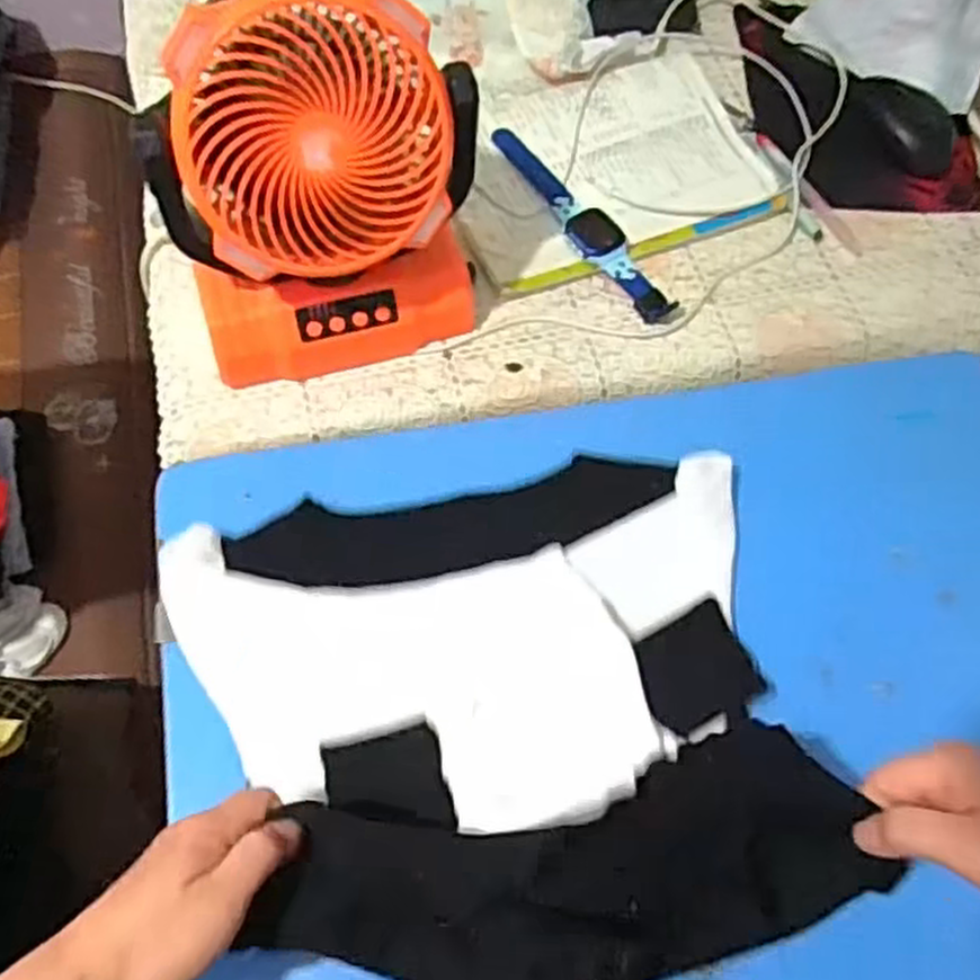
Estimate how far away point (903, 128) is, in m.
0.760
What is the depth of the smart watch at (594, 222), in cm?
71.0
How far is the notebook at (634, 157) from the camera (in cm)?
73.8
